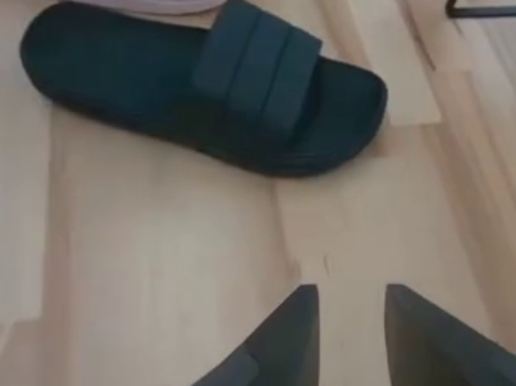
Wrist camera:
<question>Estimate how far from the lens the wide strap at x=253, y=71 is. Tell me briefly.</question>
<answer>About 29 cm from the camera.</answer>
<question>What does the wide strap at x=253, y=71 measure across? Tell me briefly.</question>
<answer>Roughly 7 cm.</answer>
